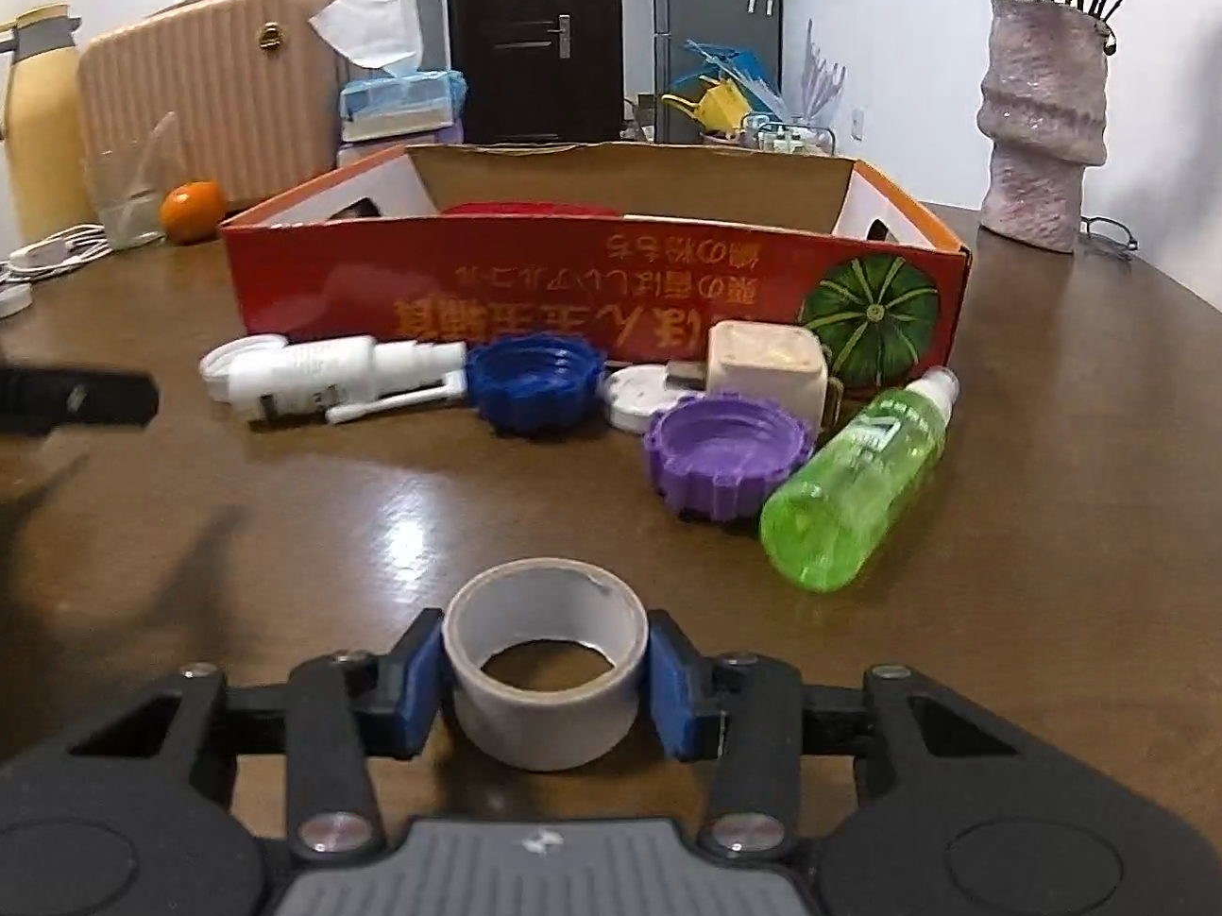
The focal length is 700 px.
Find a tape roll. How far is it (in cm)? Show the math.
Location: (530, 599)
Edge pixels: (545, 558), (545, 771)
Size in the image = 771 - 558 = 213 px
Real size ≈ 4.3 cm
Distance = focal length · real size / size in the image = 700 · 4.3 / 213 = 14.1 cm
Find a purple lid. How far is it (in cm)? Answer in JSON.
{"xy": [723, 449], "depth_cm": 21.5}
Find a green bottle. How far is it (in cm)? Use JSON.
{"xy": [828, 518], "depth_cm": 17.2}
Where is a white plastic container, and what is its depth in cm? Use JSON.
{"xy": [309, 378], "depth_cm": 26.3}
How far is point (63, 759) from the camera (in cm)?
5.7
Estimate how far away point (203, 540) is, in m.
0.211
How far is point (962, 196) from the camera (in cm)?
106.8
